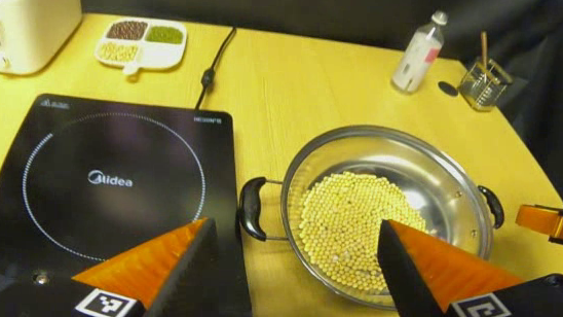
the point at 494,31 depth from viewpoint (inches)	25.2
pixel of the tabletop	301,91
handle position in the image	253,208
depth of the induction cooktop at 116,183 (inches)	11.7
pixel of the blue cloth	Can't see any blue cloth.
